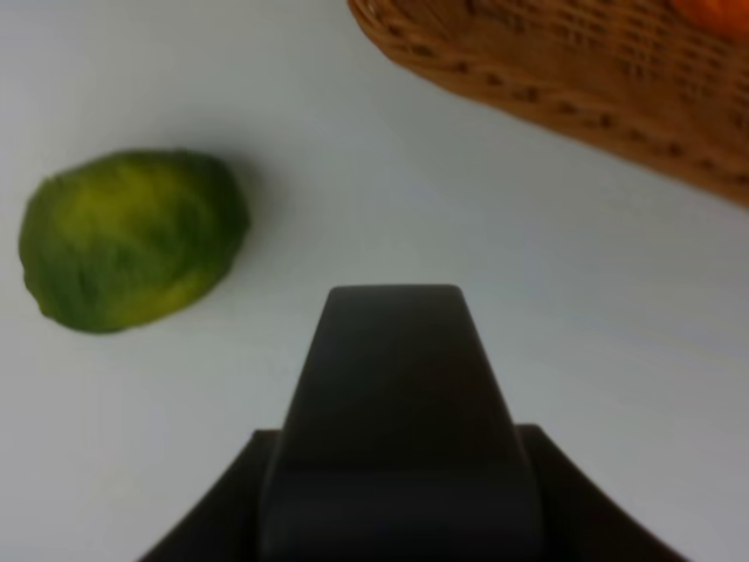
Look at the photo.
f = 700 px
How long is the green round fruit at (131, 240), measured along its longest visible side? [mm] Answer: 84
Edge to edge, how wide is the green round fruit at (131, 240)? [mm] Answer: 60
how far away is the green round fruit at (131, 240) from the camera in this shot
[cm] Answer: 23.8
